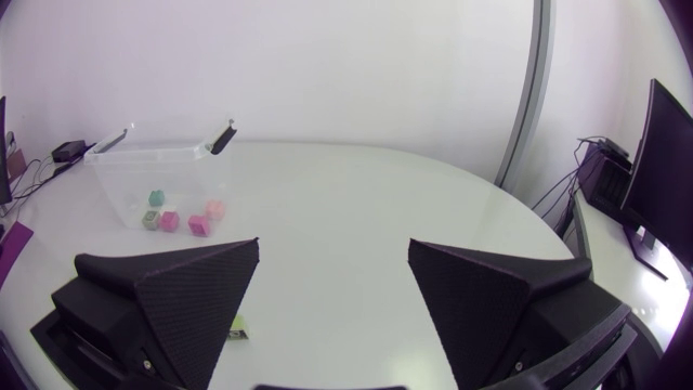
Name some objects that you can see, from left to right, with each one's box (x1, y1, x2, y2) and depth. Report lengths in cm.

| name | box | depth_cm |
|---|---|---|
| clear plastic bin | [84, 115, 236, 235] | 29.4 |
| gray-green cube | [142, 210, 160, 231] | 36.2 |
| teal cube | [148, 190, 165, 207] | 33.1 |
| pink cube | [159, 211, 180, 232] | 36.6 |
| pink cube | [188, 216, 211, 236] | 37.4 |
| pink cube | [206, 200, 225, 220] | 39.4 |
| yellow-green block | [228, 315, 249, 340] | 23.5 |

